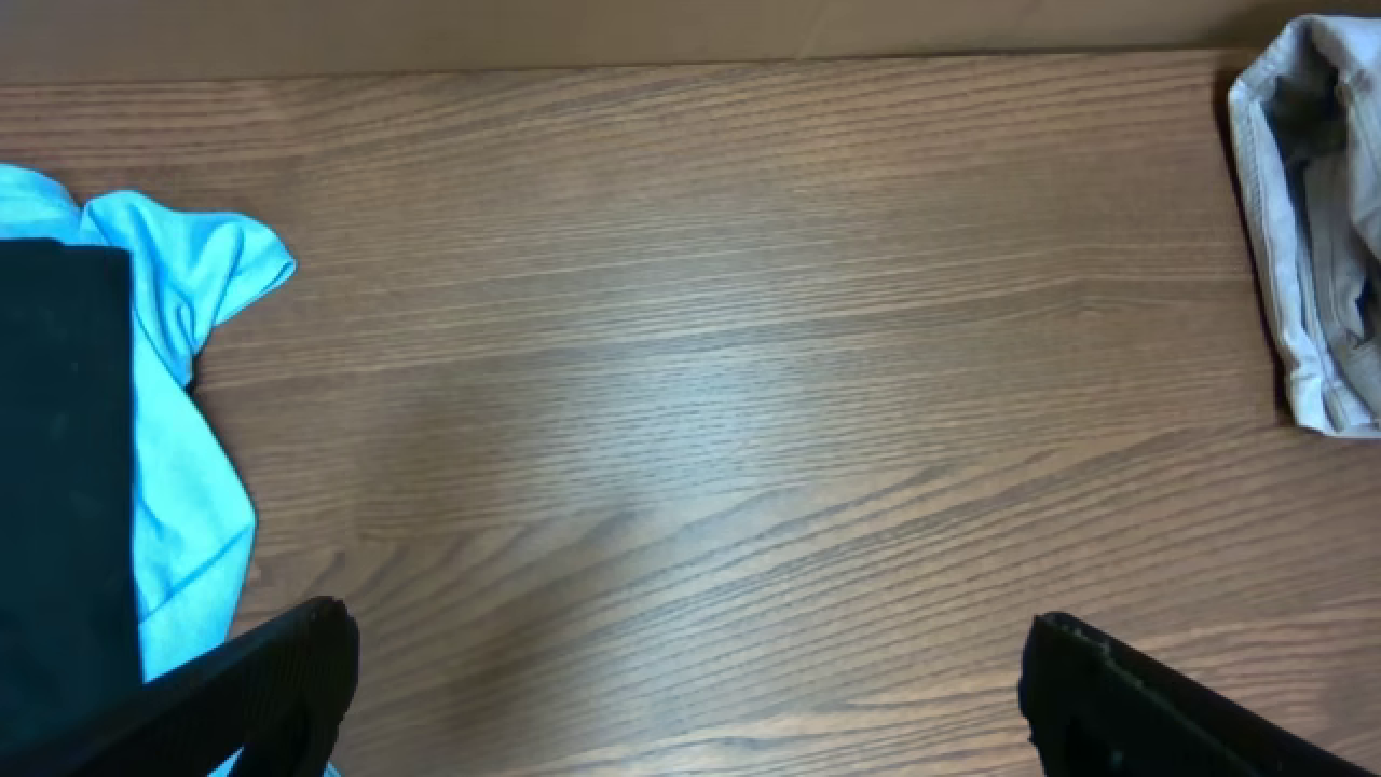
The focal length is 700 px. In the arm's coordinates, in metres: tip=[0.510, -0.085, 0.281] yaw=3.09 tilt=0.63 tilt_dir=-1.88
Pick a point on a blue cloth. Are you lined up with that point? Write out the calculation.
Blue cloth: at (208, 257)
Where the gripper would land if lowered vertically: (593, 532)
Gap right in the picture: about -0.195 m
Gap up in the picture: about 0.135 m
Picture right, in the arm's axes = (cos(yaw), sin(yaw)) = (cos(3.09), sin(3.09)) = (-0.999, 0.052)
Picture up, in the arm's axes = (-sin(yaw), cos(yaw)) = (-0.052, -0.999)
Move = gap right * picture right + gap up * picture up = -0.195 * (-0.999, 0.052) + 0.135 * (-0.052, -0.999) = (0.188, -0.145) m
New position = tip + move = (0.510, -0.085) + (0.188, -0.145) = (0.698, -0.230) m
Distance to move = sqrt(0.188^2 + (-0.145)^2) = 0.237 m
Lined up (within 0.02 m)? 0.237 >= 0.02, so no
